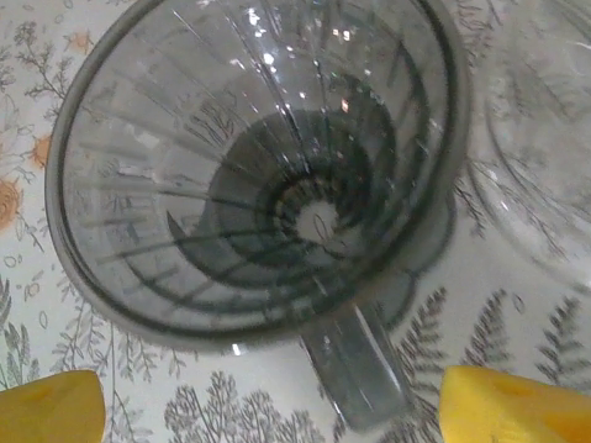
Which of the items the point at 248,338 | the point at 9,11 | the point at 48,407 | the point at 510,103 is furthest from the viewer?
the point at 9,11

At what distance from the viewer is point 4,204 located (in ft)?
0.787

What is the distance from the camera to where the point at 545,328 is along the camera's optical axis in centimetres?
15.2

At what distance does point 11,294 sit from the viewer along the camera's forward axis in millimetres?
220

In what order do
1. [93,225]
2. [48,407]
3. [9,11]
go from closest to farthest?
[48,407], [93,225], [9,11]

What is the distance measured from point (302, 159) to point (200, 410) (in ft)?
0.327

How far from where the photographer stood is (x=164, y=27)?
147mm

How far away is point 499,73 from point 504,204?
5.1 cm

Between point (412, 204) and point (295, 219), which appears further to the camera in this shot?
point (295, 219)

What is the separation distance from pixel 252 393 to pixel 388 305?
0.188 feet

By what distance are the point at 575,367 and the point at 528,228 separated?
4.4 centimetres

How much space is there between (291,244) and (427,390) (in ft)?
0.215

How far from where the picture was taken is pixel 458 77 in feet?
0.324

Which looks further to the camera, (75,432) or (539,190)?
(539,190)

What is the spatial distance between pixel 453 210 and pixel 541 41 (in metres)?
0.073

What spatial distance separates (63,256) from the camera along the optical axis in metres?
0.113

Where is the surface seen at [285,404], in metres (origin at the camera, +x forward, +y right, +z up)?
(0.168, -0.004, -0.063)

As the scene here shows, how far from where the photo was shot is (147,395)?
18.4cm

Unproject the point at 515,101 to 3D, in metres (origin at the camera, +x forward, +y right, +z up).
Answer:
(0.176, 0.079, 0.043)

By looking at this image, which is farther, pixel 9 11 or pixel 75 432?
pixel 9 11

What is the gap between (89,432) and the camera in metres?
0.087

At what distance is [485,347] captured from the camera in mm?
155

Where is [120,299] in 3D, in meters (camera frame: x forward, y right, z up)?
(0.108, -0.040, -0.018)
